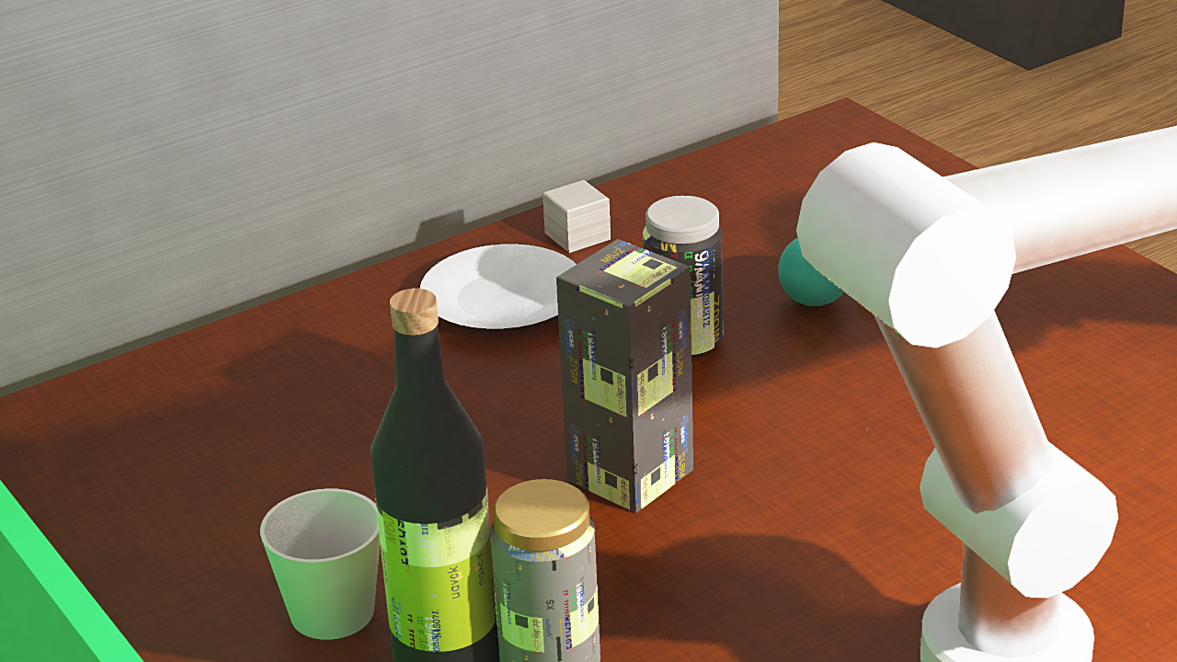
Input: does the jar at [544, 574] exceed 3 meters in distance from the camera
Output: nope
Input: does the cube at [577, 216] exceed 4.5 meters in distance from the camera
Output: nope
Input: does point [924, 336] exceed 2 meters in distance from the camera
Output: nope
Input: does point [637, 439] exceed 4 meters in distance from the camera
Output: nope
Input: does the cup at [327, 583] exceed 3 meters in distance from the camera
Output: nope
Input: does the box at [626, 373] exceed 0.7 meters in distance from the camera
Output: yep
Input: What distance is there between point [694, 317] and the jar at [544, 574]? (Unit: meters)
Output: around 0.45 meters
